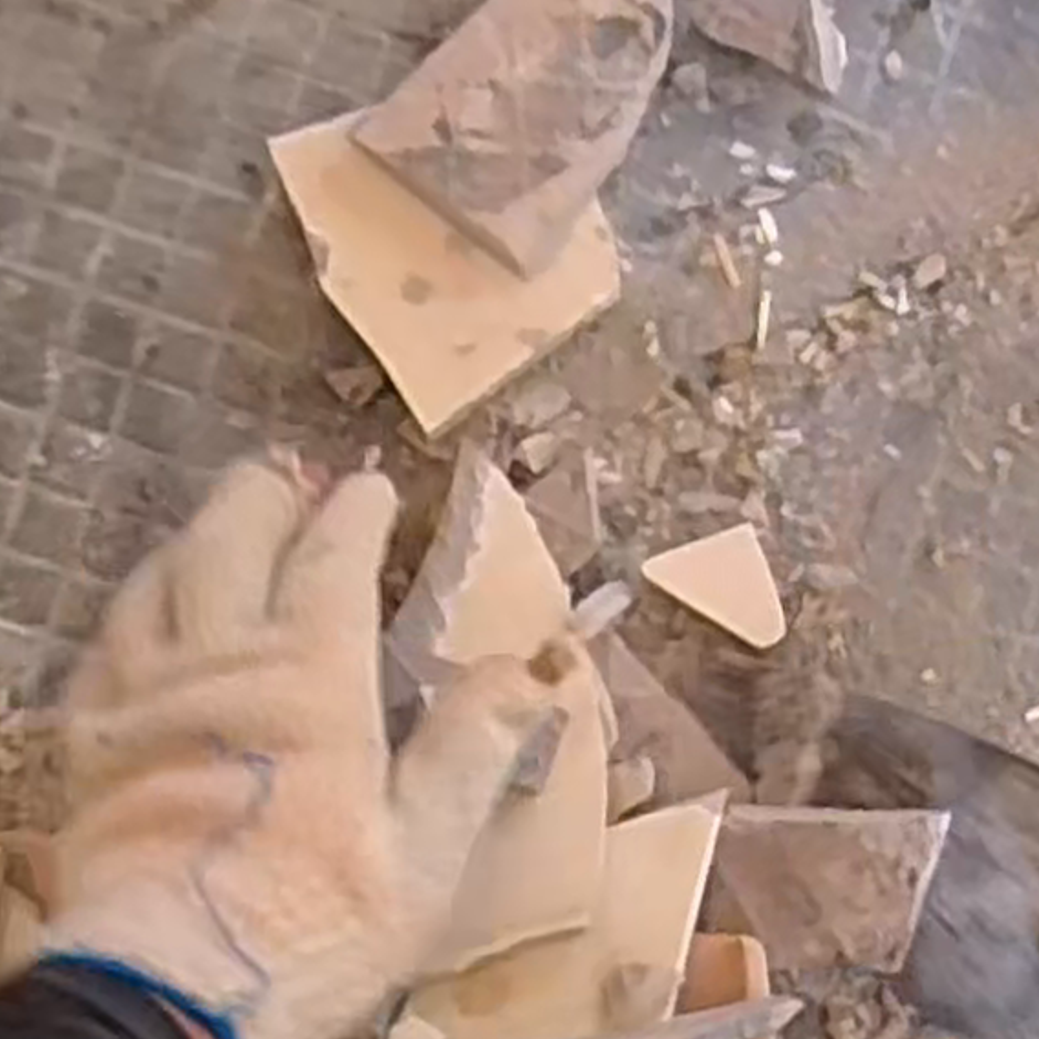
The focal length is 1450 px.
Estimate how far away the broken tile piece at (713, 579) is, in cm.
48.1
